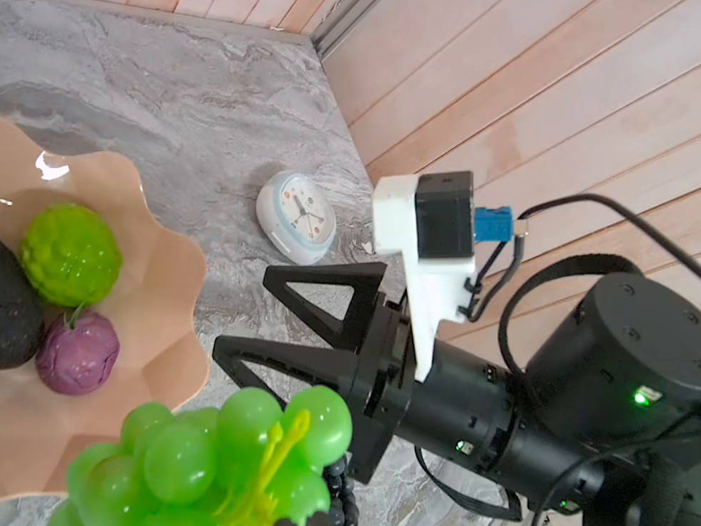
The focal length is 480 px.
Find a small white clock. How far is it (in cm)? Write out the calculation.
Location: (297, 220)
Endpoints: (265, 185), (328, 248)
Apparent size = √((328 − 265)² + (248 − 185)²) = 89 px
Real size ≈ 9.9 cm
Depth = focal length × real size / apparent size = 480 × 9.9 / 89 = 53.4 cm
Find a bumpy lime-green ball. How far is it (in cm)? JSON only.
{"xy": [68, 252], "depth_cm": 32.3}
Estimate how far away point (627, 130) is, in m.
0.571
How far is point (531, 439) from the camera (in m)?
0.234
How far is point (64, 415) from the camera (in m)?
0.346
